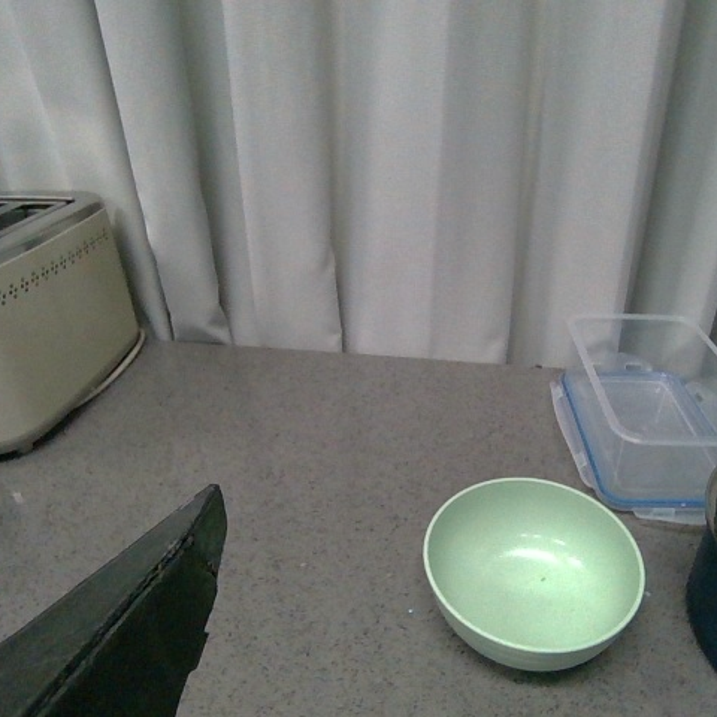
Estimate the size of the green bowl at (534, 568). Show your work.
True size: about 13.5 cm
Edges: (455, 494), (606, 645)
Size in pixels = sqrt((606 - 455)^2 + (645 - 494)^2) = 214 px
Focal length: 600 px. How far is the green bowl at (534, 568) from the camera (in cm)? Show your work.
Depth = focal length * true size / size in pixels = 600 * 13.5 / 214 = 37.9 cm
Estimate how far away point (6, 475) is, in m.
0.53
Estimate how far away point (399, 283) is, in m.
0.65
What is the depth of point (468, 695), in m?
0.35
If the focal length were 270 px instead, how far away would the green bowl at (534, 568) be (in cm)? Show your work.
Depth = focal length * true size / size in pixels = 270 * 13.5 / 214 = 17.0 cm
